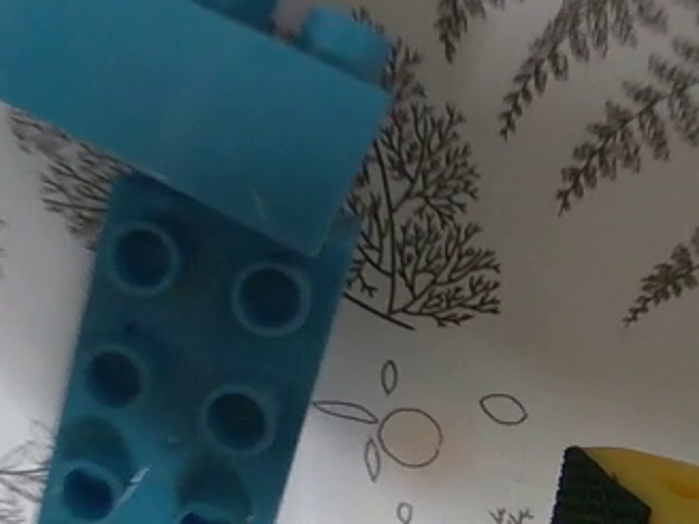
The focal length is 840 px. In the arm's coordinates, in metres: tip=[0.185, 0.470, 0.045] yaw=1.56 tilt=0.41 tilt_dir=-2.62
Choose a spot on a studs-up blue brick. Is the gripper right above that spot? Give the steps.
Studs-up blue brick: at (186, 454)
Where the gripper would land: (267, 457)
Gap right in the image ≈ -0.010 m
Gap up in the image ≈ 0.000 m
Image right, in the arm's axes = (cos(yaw), sin(yaw)) = (cos(1.56), sin(1.56)) = (0.011, 1.000)
Image up, in the arm's axes = (-sin(yaw), cos(yaw)) = (-1.000, 0.011)
Move = gap right × image right + gap up × image up = -0.010 × (0.011, 1.000) + 0.000 × (-1.000, 0.011) = (0.000, -0.010) m
New position = tip + move = (0.185, 0.470) + (0.000, -0.010) = (0.185, 0.460) m
Distance to move = √(0.000² + (-0.010)²) = 0.010 m
Lined up (within 0.02 m)? 0.010 < 0.02, so yes
